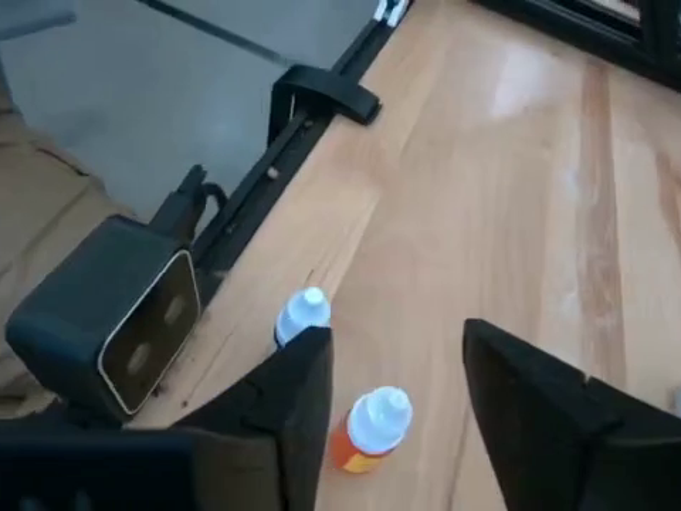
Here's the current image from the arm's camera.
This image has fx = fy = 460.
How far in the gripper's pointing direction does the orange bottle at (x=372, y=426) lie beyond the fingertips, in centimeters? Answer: 1.2 cm
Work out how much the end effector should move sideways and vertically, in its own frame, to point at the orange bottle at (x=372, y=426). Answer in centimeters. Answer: left: 0.5 cm, then down: 3.7 cm
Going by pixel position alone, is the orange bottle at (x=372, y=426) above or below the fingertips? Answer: below
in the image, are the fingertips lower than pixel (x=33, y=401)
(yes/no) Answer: no
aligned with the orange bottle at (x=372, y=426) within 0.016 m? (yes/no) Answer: no
